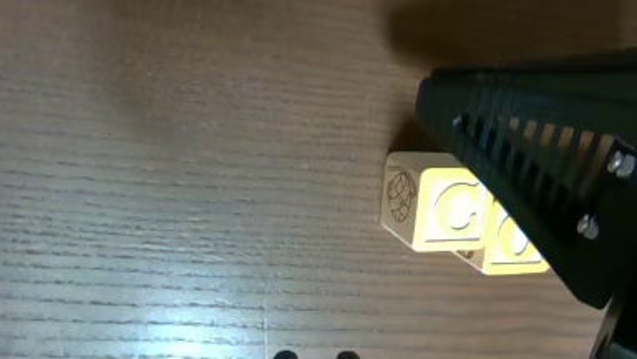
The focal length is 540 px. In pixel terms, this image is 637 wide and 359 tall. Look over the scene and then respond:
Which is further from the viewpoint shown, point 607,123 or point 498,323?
point 498,323

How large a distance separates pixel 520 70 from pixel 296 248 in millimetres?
103

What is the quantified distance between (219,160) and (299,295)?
0.206ft

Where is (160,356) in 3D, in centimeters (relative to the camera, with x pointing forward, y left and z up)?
(20.3, 6.0, -6.7)

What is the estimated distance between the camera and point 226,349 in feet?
0.688

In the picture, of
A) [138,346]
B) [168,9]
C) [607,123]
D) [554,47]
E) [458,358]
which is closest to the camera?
[607,123]

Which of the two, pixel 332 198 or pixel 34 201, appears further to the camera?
pixel 332 198

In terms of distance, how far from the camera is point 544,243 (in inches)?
6.15

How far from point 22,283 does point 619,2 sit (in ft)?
0.838

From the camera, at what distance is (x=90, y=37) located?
0.172 m

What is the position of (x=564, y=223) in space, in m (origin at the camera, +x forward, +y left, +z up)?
(0.154, -0.070, -0.013)

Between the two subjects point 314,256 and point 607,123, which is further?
point 314,256

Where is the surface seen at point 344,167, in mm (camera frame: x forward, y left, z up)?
(207, -10, 5)

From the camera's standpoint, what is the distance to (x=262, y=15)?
186mm

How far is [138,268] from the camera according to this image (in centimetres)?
19.3

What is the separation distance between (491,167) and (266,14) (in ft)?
0.298

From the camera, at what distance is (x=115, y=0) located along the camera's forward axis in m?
0.172

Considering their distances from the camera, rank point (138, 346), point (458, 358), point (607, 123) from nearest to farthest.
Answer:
1. point (607, 123)
2. point (138, 346)
3. point (458, 358)

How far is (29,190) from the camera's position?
17.7 centimetres

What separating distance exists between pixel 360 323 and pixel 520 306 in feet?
0.256

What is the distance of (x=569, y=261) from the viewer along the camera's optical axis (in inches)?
5.95

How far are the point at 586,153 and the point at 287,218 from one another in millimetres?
105

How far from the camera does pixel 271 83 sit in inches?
7.56
